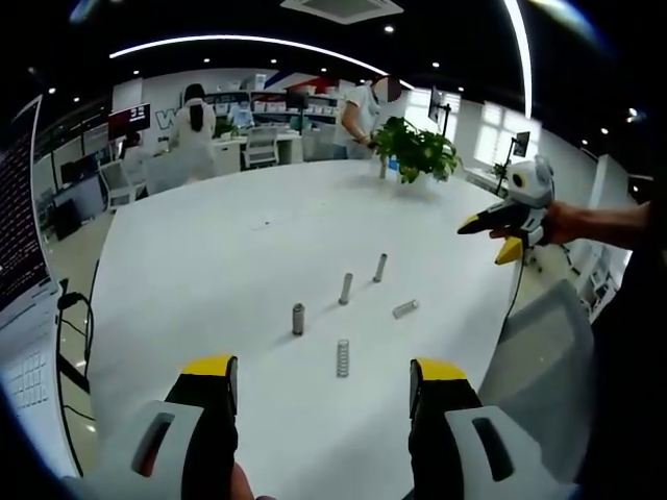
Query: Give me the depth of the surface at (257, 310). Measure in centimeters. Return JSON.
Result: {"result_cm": 32.3}
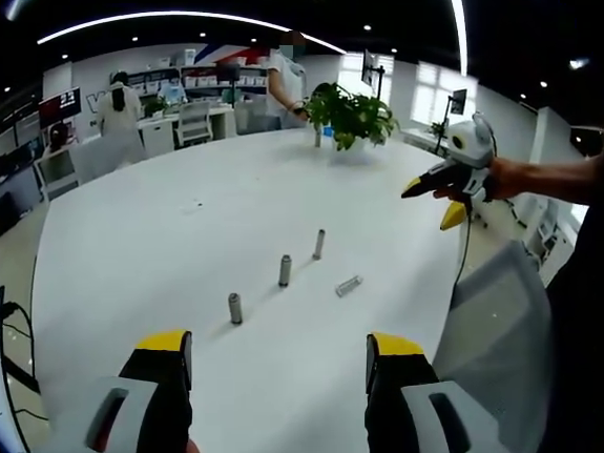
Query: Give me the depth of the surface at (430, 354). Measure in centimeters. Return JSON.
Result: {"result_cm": 24.5}
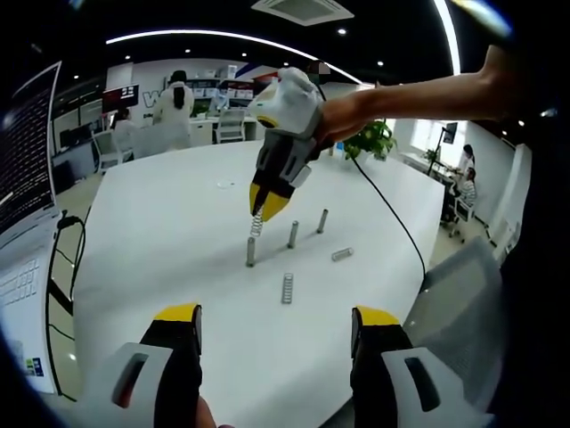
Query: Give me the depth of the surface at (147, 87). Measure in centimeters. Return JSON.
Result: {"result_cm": 315.3}
